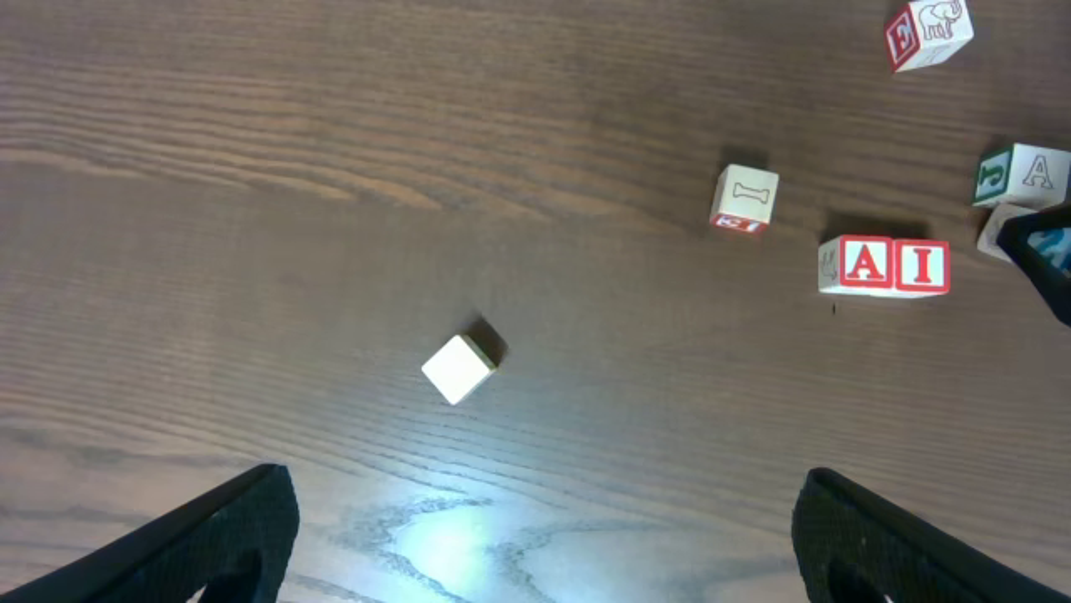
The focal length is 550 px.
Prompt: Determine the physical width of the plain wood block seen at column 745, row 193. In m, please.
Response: 0.033 meters

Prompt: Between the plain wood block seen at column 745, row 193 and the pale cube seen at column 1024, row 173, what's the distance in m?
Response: 0.153 meters

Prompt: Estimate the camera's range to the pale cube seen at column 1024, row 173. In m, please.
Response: 0.301 meters

